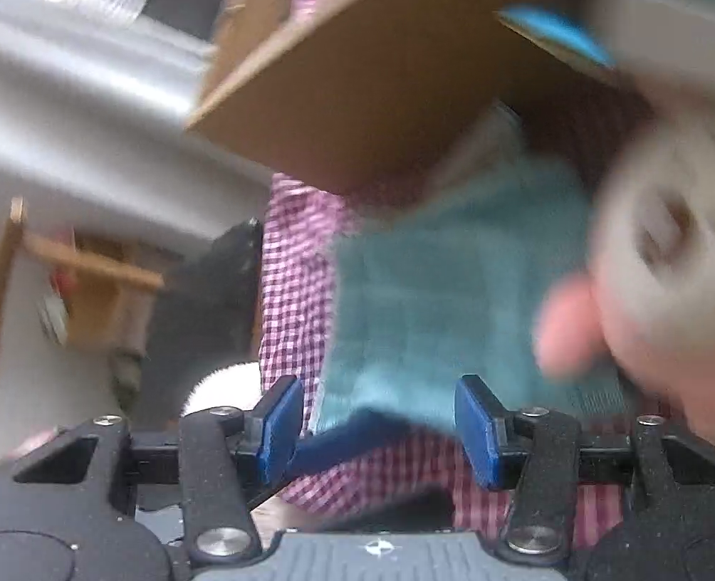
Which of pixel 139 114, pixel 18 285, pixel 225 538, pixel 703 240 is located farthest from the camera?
pixel 18 285

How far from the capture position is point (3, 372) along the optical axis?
1.32 meters

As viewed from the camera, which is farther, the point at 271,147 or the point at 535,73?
the point at 271,147

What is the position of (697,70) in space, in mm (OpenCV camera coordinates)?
(74, -47, 91)

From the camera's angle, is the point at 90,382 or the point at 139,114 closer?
the point at 139,114

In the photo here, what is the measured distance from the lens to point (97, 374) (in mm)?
1496

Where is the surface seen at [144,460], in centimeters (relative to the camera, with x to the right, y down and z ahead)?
(-3.8, 3.0, 8.6)

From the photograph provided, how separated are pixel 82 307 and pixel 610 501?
137.6cm

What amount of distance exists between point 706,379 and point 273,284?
0.984 feet

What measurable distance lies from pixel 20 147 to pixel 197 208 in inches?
18.77

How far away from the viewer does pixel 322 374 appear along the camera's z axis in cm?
28.9

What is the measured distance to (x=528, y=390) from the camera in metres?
0.17

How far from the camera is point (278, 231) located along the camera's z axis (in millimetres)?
393

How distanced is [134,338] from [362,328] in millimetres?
1257

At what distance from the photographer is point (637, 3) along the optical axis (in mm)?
90

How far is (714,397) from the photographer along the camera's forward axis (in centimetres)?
12.3

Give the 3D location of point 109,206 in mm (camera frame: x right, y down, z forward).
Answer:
(-606, -196, 1187)

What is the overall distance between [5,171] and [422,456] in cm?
122.3

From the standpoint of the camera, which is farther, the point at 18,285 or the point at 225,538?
the point at 18,285

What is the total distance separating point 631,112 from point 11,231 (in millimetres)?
794

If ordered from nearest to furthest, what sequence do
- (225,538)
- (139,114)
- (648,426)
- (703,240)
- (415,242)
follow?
(225,538), (648,426), (703,240), (415,242), (139,114)

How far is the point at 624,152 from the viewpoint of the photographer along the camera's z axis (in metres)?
0.19

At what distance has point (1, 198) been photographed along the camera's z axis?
1.16 meters
